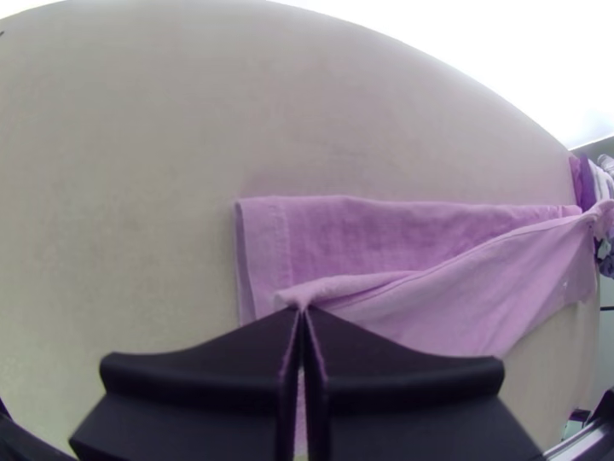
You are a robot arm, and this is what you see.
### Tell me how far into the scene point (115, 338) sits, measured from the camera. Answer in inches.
approximately 4.7 inches

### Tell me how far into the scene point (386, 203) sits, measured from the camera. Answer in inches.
approximately 7.2 inches

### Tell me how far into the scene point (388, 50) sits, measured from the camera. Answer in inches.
approximately 9.2 inches

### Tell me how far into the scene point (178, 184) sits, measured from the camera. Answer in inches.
approximately 5.7 inches

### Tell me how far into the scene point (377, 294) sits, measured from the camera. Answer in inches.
approximately 5.9 inches

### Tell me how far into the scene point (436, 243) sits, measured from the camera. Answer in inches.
approximately 7.9 inches

